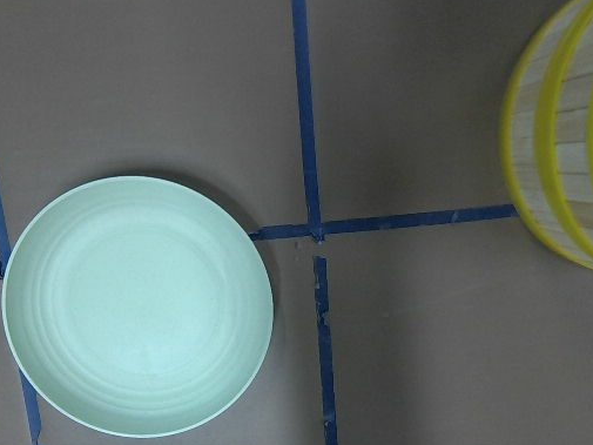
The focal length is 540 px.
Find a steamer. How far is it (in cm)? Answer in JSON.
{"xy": [574, 142], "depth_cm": 31.2}
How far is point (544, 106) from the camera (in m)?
0.344
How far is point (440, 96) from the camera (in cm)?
40.4
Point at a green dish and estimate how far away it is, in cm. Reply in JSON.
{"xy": [137, 307], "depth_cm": 42.8}
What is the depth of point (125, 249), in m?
0.419
